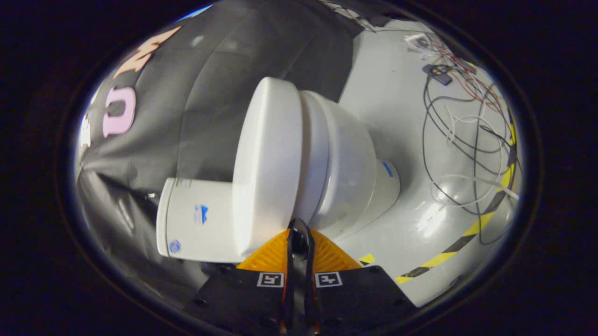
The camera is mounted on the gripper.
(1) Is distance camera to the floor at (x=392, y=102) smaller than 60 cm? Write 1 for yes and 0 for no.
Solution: 1
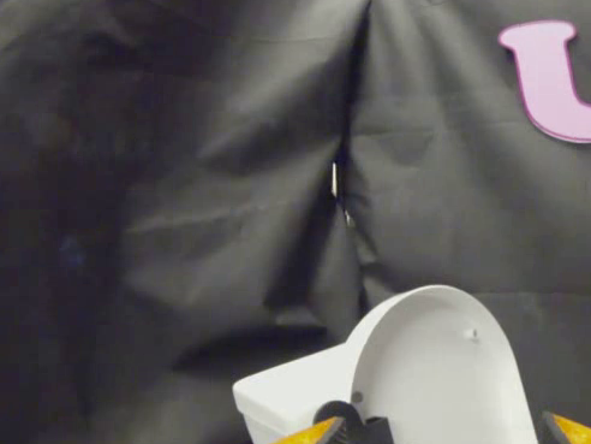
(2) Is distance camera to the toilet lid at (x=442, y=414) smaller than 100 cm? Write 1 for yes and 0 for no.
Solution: 1
